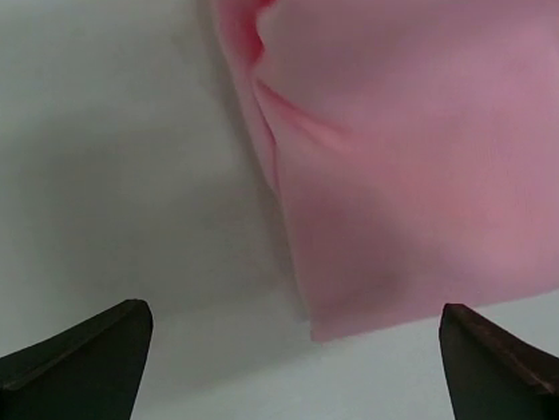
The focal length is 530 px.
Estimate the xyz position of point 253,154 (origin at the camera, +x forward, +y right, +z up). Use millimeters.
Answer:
(180, -9, 18)

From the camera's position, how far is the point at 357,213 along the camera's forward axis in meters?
0.171

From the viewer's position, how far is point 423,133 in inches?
6.45

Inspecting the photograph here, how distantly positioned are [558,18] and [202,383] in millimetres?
188

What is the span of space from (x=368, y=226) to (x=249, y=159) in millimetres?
46

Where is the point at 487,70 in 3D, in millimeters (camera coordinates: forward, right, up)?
(157, 62, 42)

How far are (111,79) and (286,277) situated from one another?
0.096 metres

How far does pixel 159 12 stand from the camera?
15.4cm

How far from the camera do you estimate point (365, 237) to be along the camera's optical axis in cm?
17.6

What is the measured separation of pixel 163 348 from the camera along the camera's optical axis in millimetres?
210

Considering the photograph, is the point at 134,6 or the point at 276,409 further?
the point at 276,409

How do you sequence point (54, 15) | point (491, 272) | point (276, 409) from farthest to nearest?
point (276, 409)
point (491, 272)
point (54, 15)

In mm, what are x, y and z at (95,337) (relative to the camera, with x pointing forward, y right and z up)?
(116, -40, -28)

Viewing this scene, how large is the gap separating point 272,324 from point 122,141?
3.80 inches

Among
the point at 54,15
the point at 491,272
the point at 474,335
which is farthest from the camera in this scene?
the point at 491,272

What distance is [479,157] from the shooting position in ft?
0.558

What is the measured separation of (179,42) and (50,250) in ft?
0.268

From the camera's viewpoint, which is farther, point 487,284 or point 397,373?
point 397,373

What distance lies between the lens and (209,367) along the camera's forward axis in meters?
0.221

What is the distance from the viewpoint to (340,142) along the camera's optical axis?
160 mm

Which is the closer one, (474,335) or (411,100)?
(474,335)

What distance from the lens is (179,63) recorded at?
0.161m

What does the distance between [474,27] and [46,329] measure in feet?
0.574
